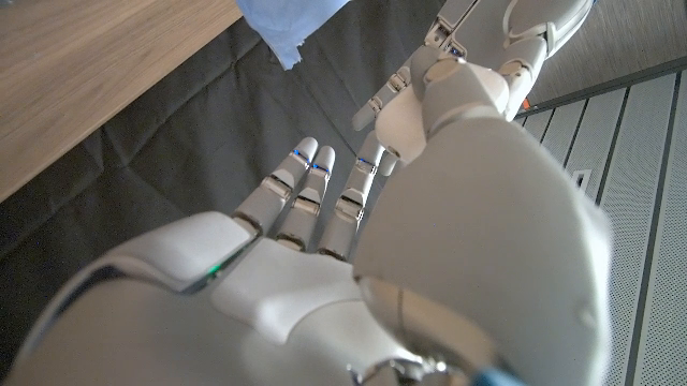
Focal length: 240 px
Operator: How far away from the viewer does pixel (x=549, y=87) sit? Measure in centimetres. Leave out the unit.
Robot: 196.5
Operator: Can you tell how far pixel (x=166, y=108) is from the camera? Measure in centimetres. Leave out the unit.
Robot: 44.2
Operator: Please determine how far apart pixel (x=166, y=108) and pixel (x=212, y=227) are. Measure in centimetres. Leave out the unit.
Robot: 50.1
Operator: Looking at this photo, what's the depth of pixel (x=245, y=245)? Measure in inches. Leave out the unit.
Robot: 3.0
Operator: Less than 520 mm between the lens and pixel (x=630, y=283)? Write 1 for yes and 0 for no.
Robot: 0
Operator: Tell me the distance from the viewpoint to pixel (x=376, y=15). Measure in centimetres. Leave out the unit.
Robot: 72.7
